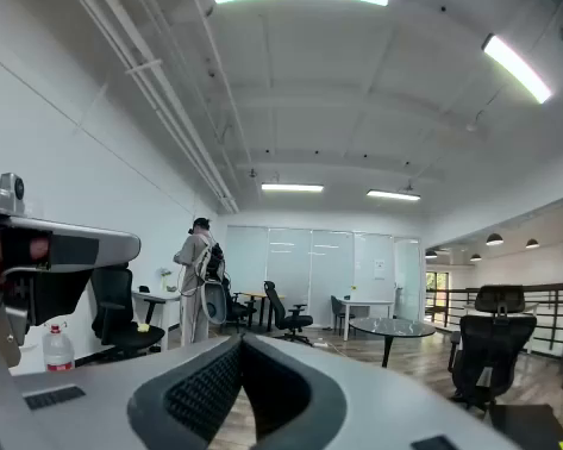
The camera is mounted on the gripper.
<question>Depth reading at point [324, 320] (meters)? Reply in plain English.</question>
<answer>3.89 m or so.</answer>
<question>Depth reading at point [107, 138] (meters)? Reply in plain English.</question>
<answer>1.22 m or so.</answer>
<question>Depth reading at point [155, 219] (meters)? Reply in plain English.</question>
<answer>2.02 m or so.</answer>
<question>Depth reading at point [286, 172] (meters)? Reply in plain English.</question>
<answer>4.16 m or so.</answer>
